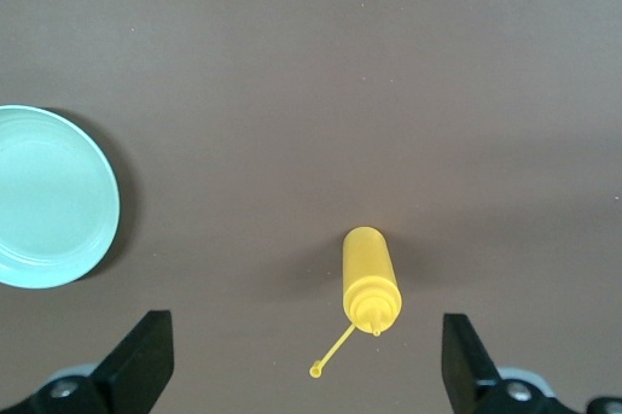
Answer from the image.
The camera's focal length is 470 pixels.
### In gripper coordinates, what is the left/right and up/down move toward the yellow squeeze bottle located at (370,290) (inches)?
1.4 inches to the right, 2.9 inches down.

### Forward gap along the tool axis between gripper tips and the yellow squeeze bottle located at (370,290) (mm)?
Roughly 206 millimetres.

